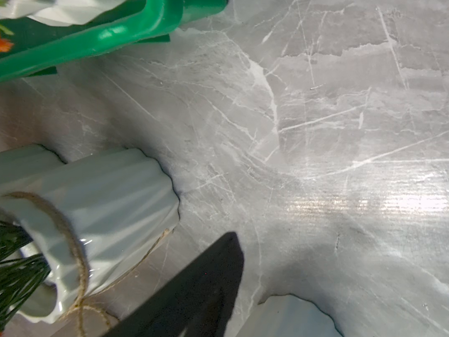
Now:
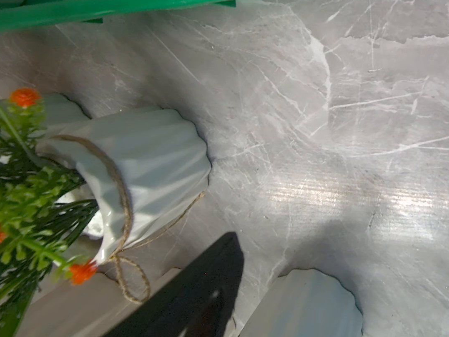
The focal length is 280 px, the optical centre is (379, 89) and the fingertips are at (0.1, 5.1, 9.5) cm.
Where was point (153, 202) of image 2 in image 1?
[111, 247]
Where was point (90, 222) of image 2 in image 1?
[48, 275]
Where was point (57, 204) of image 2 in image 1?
[9, 262]
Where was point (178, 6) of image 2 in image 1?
[93, 53]
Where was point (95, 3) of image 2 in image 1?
[16, 62]
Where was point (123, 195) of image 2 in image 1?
[73, 247]
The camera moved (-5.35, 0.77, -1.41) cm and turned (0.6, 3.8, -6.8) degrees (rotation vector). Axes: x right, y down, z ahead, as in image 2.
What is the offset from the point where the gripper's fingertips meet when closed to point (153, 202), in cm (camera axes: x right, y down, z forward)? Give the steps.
In image 1: (111, 247)
Lens distortion: small
Without the rotation = (111, 247) rotated by (-0.6, -3.8, 6.8) degrees = (52, 226)
Shift in x = 52 - 153 = -101 px
Pixels from centre = 52 - 379 = -327 px
Depth = (focal length · move right - pixels from centre · move ahead) / shift = (280 · (-5.35) - (-327) · (-1.41)) / (-101) = (-1498 - 461.07) / (-101) = -1959.07 / (-101) = 19.4 cm
Right of the camera ≈ -15.7 cm
Down from the camera ≈ 7.4 cm
Offset = (right, down, depth) - fingertips = (-15.7, 7.4, 19.4) - (0.1, 5.1, 9.5) = (-15.8, 2.3, 9.9) cm
Would the fingertips close on that exact spot? no
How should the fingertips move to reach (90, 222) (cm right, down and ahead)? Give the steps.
In image 1: (48, 275)
Lens distortion: small
Without the rotation = (48, 275) rotated by (-0.6, -3.8, 6.8) degrees = (-26, 251)
Shift in x = -26 - 90 = -116 px
Pixels from centre = -26 - 379 = -405 px
Depth = (focal length · move right - pixels from centre · move ahead) / shift = (280 · (-5.35) - (-405) · (-1.41)) / (-116) = (-1498 - 571.05) / (-116) = -2069.05 / (-116) = 17.8 cm
Right of the camera ≈ -18.4 cm
Down from the camera ≈ 8.0 cm
Offset = (right, down, depth) - fingertips = (-18.4, 8.0, 17.8) - (0.1, 5.1, 9.5) = (-18.5, 2.9, 8.3) cm
Would the fingertips close on that exact spot? no
